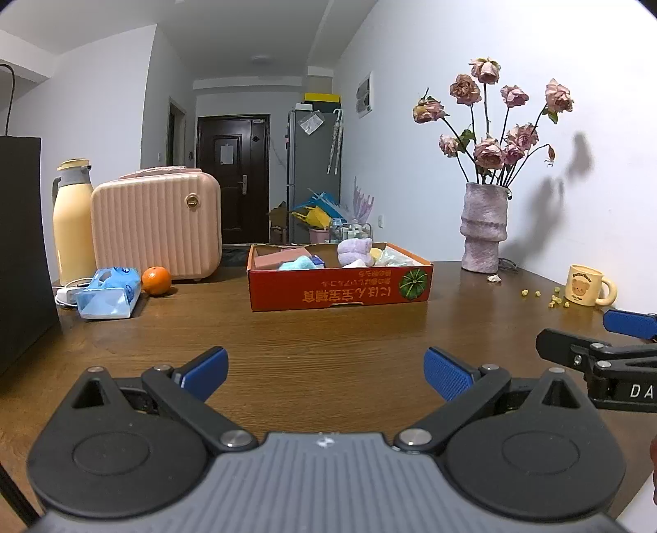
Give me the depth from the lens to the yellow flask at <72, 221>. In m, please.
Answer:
0.533 m.
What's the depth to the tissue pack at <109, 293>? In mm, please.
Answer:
419 mm.
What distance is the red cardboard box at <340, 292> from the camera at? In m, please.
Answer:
0.522 m.
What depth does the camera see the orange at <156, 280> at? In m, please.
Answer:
0.539 m.
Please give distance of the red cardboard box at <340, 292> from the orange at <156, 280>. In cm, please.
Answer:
36.0 cm.
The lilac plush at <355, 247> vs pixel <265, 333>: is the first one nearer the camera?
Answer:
Nope.
